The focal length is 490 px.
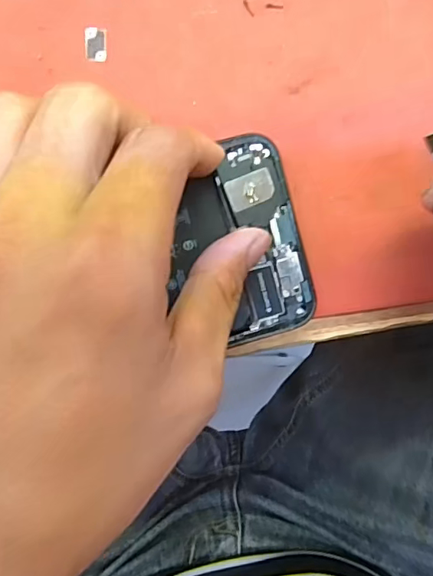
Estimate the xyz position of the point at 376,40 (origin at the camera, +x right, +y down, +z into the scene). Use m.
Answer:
(0.063, -0.098, 0.181)

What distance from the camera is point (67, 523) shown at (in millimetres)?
115

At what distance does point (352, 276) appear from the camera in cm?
19.5

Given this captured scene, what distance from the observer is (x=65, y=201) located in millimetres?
115

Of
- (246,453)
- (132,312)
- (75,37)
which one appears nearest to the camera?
(132,312)

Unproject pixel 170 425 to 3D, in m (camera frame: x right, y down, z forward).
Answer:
(-0.011, 0.034, 0.128)

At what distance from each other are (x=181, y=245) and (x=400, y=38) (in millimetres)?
120

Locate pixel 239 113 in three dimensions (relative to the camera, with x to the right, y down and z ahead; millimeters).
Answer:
(9, -67, 182)

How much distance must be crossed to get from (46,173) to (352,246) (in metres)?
0.123

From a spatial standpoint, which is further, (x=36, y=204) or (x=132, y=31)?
(x=132, y=31)

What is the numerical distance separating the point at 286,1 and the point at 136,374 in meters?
0.150

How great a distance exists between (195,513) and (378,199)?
294 millimetres

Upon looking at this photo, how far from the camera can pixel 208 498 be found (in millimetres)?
387

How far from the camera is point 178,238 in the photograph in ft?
0.597

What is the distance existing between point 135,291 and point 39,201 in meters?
0.032

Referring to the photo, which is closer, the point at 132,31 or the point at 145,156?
the point at 145,156

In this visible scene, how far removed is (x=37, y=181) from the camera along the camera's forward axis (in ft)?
0.377

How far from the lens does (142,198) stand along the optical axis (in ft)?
0.377

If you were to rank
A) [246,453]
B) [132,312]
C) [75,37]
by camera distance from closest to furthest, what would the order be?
[132,312]
[75,37]
[246,453]

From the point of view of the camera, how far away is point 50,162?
118 millimetres

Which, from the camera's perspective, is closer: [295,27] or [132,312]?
[132,312]

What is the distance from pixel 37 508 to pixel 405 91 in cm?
18.4

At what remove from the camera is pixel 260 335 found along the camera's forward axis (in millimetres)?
192
